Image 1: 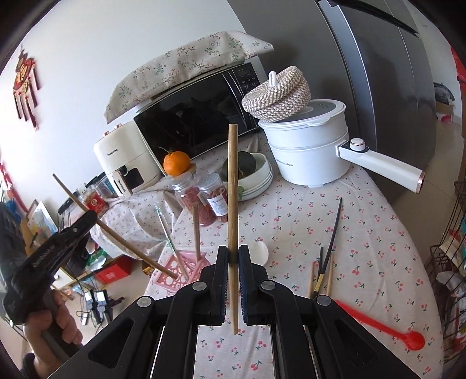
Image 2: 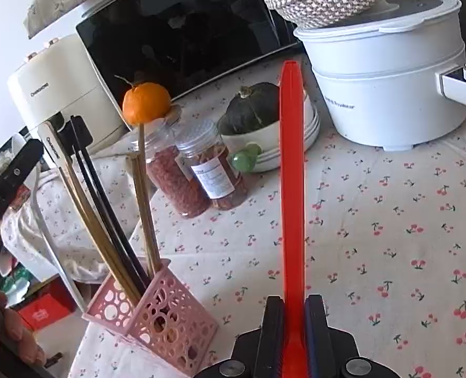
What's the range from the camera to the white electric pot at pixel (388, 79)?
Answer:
The white electric pot at pixel (388, 79) sits about 12.7 inches away.
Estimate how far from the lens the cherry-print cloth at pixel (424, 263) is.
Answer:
The cherry-print cloth at pixel (424, 263) sits about 9.9 inches away.
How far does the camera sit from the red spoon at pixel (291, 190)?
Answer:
4.0 inches, roughly.
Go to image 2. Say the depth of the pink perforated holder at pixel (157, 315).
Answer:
It's 9.9 inches away.
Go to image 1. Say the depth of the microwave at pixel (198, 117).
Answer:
The camera is 21.4 inches from the microwave at pixel (198, 117).
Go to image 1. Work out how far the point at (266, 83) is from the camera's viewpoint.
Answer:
It's 15.4 inches away.
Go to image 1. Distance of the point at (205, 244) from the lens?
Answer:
The point at (205, 244) sits about 17.0 inches away.
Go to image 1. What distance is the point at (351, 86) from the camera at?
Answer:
13.6 inches.
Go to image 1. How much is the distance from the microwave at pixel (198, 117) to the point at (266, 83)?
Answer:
Straight line: 10.1 inches.
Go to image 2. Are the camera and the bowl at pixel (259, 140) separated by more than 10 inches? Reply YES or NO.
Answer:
YES
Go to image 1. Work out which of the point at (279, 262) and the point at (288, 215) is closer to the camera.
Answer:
The point at (279, 262) is closer to the camera.
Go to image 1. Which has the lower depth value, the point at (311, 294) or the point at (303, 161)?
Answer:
The point at (311, 294) is the nearer one.
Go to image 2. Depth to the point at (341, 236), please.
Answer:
Its depth is about 12.9 inches.
